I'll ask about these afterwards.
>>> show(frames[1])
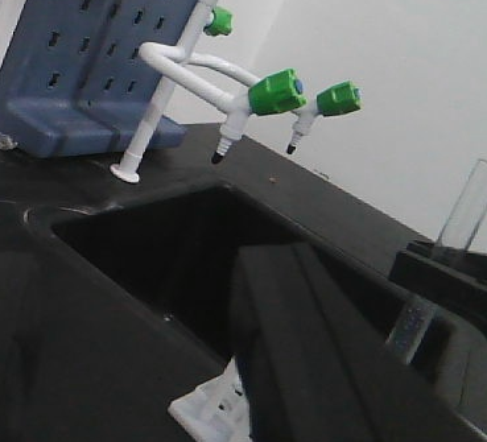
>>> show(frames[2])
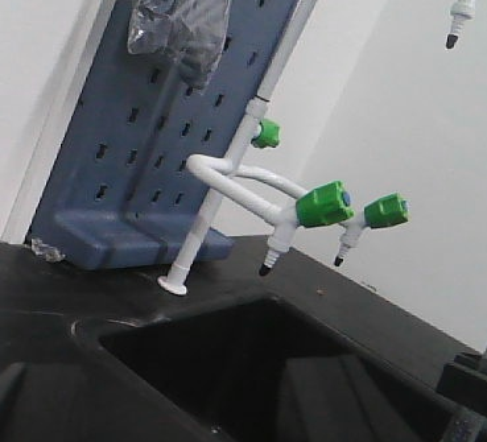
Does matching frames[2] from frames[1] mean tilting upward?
yes

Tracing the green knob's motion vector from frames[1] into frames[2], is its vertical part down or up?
down

